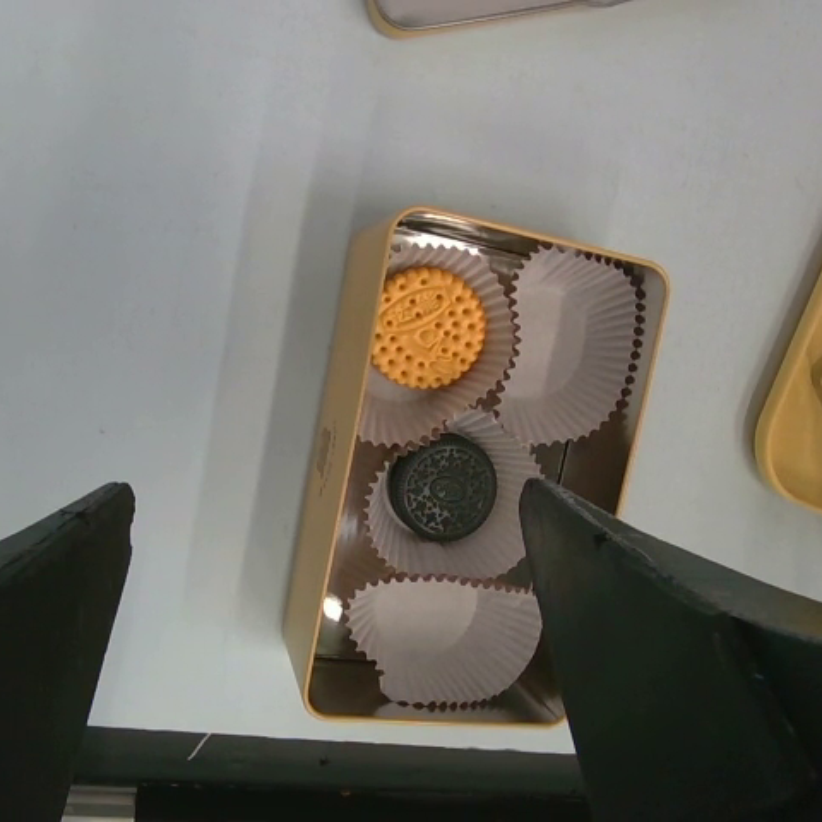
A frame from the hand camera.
(1) In this shot, which object is closer to the gripper's fingertips, the yellow tray at x=804, y=461 or the orange cookie at x=432, y=321?
Solution: orange cookie
(2) If the robot picked up the black cookie at x=442, y=487, which horizontal direction would it need to carry it to reach the yellow tray at x=804, y=461?
Solution: right
(3) Tell me whether the orange cookie at x=432, y=321 needs to go down or up in the image to reach the black cookie at x=442, y=487.
Solution: down
